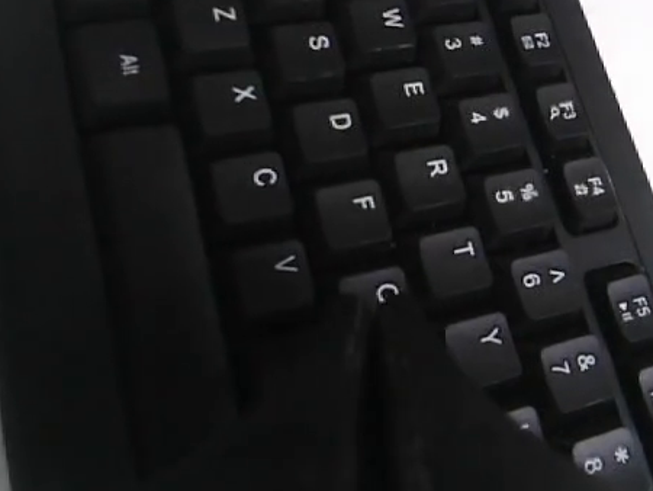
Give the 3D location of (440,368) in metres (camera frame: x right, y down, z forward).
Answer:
(0.014, 0.015, 0.092)

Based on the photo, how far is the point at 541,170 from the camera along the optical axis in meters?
0.165

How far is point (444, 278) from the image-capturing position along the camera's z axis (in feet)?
0.493

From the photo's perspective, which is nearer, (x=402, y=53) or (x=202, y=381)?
(x=202, y=381)

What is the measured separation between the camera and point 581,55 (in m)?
0.175

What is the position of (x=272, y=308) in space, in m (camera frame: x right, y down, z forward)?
(-0.010, 0.012, 0.141)

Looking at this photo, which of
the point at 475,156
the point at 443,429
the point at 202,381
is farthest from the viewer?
the point at 475,156

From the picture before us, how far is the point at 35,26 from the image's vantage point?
0.488ft

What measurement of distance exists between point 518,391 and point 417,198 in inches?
1.78

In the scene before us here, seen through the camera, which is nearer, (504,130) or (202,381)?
(202,381)

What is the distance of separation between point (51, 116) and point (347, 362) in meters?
0.088

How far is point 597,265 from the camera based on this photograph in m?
0.163

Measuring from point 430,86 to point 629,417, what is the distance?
8.4cm

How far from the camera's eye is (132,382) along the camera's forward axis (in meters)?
0.135

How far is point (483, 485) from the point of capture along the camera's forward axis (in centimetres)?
6.3

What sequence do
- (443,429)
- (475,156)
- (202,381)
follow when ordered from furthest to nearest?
(475,156), (202,381), (443,429)

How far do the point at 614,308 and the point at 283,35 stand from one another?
9.4 cm

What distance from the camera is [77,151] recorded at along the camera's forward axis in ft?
0.472

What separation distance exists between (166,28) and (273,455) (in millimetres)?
109

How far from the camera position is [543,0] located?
0.177m

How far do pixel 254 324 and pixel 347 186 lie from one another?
34 mm

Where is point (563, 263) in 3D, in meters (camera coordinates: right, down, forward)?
(0.053, 0.004, 0.157)
